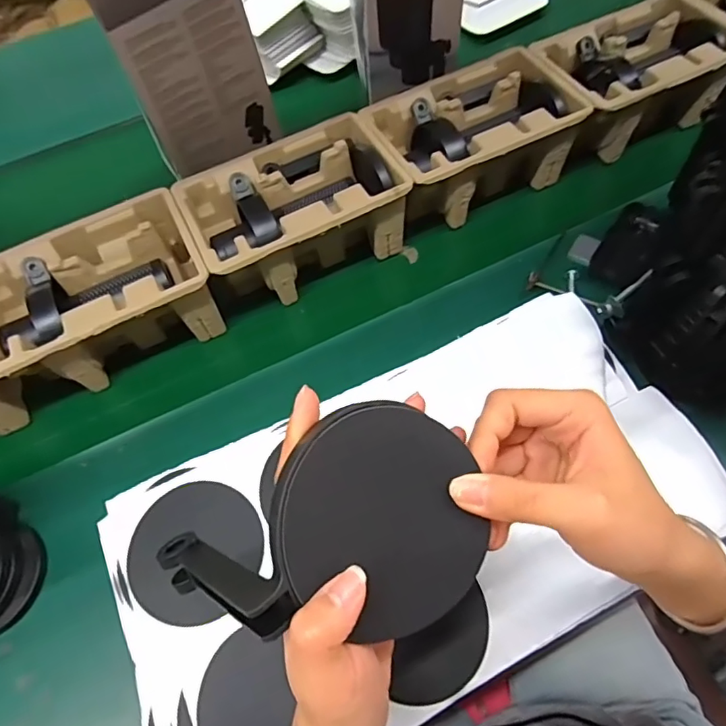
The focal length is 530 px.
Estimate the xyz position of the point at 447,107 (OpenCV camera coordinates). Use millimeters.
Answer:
(97, -293, 606)

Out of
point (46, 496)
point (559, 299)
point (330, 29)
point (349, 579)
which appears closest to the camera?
point (349, 579)

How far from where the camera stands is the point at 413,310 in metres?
0.586

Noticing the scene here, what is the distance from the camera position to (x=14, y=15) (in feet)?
5.291

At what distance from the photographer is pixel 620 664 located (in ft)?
1.747

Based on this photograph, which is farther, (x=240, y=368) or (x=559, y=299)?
(x=240, y=368)

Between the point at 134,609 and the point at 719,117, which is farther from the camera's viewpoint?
the point at 719,117

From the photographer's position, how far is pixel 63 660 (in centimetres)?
45.2

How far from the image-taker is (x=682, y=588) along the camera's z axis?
267mm

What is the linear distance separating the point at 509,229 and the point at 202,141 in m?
0.396

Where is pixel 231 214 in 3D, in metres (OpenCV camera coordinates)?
(-0.149, -0.169, 0.599)

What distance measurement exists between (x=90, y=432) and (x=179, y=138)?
1.177 feet

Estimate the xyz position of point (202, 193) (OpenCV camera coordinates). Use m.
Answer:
(-0.175, -0.185, 0.577)

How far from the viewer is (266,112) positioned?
0.672 meters

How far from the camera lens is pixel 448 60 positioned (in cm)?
66.9

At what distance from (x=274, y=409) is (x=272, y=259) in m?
0.162

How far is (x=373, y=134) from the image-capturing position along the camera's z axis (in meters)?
0.584

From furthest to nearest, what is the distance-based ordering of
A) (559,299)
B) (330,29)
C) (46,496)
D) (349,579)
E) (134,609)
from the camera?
(330,29), (46,496), (559,299), (134,609), (349,579)

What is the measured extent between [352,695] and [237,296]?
47.0cm

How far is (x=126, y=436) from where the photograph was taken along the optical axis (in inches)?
21.42

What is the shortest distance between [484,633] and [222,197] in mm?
494

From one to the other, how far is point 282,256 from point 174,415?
20.0 centimetres
